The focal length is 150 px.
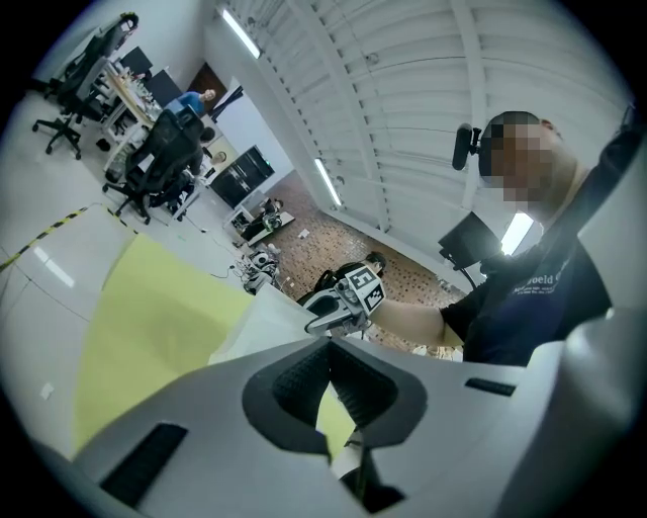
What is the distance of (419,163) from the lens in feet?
5.444

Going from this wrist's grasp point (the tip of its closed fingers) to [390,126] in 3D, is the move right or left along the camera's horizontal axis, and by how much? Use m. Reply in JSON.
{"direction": "right", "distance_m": 0.832}

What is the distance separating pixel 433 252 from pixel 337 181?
2.790 m

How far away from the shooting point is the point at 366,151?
6.578 ft

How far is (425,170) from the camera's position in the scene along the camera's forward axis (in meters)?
1.667

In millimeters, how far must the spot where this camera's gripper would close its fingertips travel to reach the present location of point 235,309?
470

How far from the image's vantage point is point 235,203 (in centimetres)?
685.7

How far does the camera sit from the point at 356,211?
4114mm

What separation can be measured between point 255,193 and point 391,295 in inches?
310.03

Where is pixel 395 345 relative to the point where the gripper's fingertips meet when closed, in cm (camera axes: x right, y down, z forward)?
(108.3, 128.0, 198.7)

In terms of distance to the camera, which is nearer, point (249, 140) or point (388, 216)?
point (388, 216)

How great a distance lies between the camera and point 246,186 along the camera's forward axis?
679.5 centimetres

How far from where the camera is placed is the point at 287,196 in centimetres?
658.0

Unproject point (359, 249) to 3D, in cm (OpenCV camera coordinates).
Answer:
(75.1, -26.0, 339.9)

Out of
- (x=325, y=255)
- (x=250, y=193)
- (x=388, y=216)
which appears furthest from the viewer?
(x=250, y=193)

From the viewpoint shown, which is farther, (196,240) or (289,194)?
(289,194)

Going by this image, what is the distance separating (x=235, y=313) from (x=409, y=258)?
3.028 metres

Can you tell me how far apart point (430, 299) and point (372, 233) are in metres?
1.919

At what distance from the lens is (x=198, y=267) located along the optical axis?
1.563 m

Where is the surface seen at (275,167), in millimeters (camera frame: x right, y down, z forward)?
(-2644, -4872, 6999)

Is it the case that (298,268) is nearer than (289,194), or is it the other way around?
(298,268)

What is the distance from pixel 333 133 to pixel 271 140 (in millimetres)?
5886

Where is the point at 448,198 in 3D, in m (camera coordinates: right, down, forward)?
(1.685, -0.858, 1.689)

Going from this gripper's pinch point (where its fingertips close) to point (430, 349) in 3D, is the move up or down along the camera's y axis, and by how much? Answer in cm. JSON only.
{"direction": "down", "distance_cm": 108.0}

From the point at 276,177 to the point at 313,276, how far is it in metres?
6.614

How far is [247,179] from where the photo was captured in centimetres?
662.1

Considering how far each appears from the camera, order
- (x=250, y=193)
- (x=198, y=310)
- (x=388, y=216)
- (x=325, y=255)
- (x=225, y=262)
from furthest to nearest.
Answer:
(x=250, y=193)
(x=325, y=255)
(x=388, y=216)
(x=225, y=262)
(x=198, y=310)
